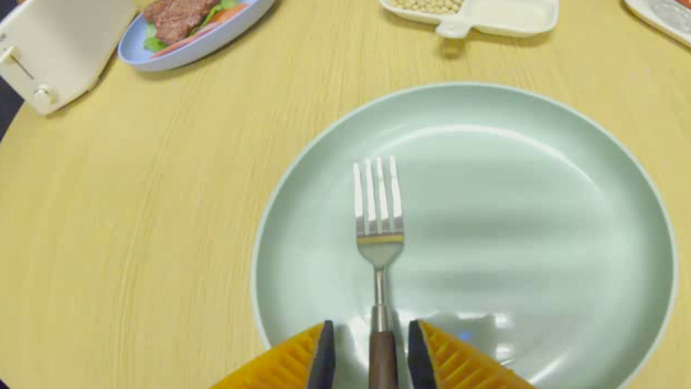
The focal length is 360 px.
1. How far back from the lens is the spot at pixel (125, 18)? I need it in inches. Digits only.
13.6
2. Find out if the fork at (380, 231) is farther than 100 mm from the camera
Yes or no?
yes
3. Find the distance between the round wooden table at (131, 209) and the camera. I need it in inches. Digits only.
8.6
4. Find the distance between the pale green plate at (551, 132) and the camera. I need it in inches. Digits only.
6.9
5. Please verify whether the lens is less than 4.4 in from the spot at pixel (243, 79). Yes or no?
no
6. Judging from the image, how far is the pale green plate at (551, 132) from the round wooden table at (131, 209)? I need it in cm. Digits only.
27.6
